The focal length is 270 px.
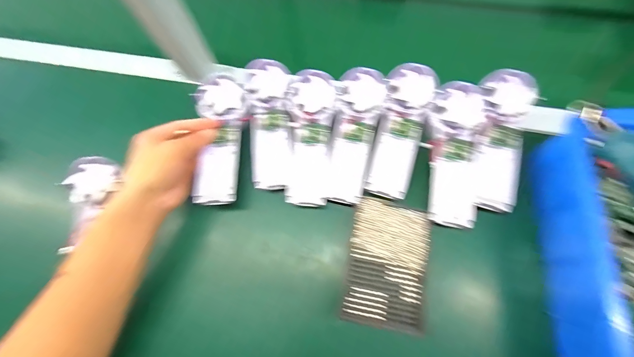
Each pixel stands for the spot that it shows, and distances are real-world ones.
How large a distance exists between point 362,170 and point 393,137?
0.200 feet

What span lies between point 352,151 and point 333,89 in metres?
0.090

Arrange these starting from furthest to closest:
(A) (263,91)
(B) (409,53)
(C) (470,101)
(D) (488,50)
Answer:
(B) (409,53), (D) (488,50), (A) (263,91), (C) (470,101)

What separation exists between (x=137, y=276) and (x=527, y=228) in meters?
0.457

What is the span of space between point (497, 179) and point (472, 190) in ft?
0.106

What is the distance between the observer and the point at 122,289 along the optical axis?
28.1 cm

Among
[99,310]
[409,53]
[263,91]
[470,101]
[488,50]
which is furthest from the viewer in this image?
[409,53]

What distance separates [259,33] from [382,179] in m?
0.773

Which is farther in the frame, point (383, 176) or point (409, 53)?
point (409, 53)

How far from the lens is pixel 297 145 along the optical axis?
355 millimetres

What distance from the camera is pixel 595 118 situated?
26.0 cm

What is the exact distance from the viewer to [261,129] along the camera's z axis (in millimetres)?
364

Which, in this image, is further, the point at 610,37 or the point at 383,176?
the point at 610,37

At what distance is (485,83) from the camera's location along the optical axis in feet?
1.167

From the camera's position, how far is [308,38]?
3.227 feet

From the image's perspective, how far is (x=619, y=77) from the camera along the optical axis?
0.674 meters

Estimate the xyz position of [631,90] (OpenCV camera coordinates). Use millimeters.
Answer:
(759, -212, 654)

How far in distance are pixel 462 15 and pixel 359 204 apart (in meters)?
0.933

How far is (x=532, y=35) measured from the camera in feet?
2.716

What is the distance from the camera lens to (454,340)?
41.2 cm

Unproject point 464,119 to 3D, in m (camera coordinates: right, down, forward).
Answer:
(0.183, -0.073, 0.337)

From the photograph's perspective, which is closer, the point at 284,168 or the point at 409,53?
the point at 284,168

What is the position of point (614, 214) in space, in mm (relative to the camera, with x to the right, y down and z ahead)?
(319, 39, 291)
